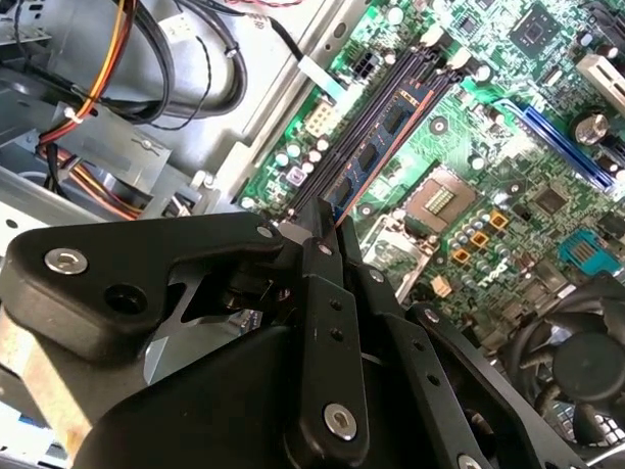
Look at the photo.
The spot at column 40, row 200 appears at a camera distance of 18.3 cm.
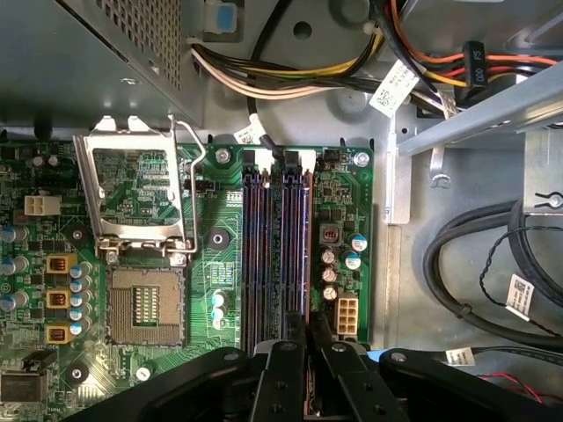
The spot at column 535, row 349 appears at a camera distance of 17.1 cm.
